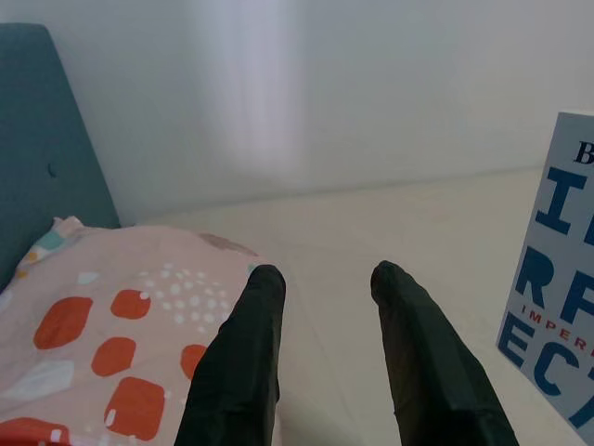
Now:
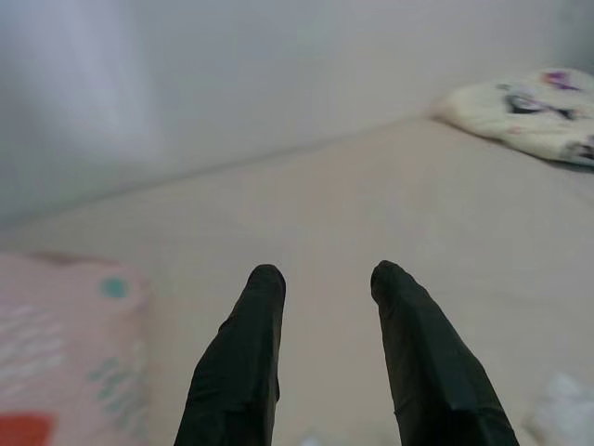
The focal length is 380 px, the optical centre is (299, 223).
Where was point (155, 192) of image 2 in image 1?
[279, 201]
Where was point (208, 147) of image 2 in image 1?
[330, 167]
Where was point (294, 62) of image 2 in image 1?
[419, 101]
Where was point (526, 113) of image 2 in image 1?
out of view
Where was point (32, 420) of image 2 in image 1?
hidden
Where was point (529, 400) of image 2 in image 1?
out of view
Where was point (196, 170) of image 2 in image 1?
[315, 186]
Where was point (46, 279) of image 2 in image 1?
[211, 254]
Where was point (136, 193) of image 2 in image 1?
[263, 199]
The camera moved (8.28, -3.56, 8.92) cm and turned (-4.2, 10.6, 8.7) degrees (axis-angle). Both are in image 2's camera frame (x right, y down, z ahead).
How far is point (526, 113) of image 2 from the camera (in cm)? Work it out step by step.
Match in image 1: out of view, so can't triangulate
Depth by eye ≈ 101.9 cm
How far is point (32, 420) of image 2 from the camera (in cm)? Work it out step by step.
Match in image 1: hidden, so can't triangulate
Depth by eye ≈ 34.5 cm
